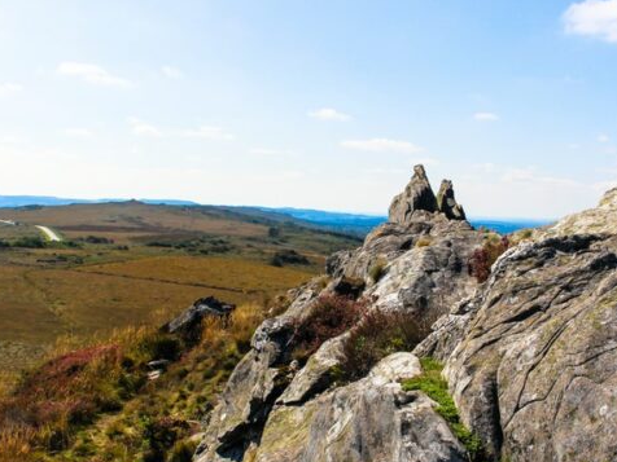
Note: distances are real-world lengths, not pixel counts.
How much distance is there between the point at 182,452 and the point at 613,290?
13.4 metres

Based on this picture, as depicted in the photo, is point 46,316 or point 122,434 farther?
point 46,316

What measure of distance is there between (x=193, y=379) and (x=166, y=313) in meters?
16.5

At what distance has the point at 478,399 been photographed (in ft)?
29.1

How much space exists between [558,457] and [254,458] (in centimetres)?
772

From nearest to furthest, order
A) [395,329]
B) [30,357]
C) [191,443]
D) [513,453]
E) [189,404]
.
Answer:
[513,453] → [395,329] → [191,443] → [189,404] → [30,357]

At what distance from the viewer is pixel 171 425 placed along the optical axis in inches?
772

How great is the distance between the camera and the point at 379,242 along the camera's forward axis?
25.5m

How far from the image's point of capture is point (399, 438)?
342 inches

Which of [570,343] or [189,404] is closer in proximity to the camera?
[570,343]

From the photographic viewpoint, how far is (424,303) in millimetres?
16589

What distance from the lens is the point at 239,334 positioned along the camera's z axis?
26049mm

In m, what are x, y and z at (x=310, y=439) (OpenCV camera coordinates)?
(0.04, 4.06, 11.18)

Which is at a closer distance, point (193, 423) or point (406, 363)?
point (406, 363)

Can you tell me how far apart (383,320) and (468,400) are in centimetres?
597

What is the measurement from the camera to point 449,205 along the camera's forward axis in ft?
113

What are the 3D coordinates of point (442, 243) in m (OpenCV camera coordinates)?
(4.72, 0.49, 20.43)

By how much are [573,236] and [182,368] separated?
17.6 metres

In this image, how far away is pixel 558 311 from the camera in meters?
9.69

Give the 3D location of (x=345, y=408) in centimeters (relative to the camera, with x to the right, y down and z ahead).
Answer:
(69, 330, 1068)

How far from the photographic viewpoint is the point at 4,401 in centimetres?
2429

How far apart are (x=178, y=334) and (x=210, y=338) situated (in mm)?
2561

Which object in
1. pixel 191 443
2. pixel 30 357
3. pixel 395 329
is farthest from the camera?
pixel 30 357
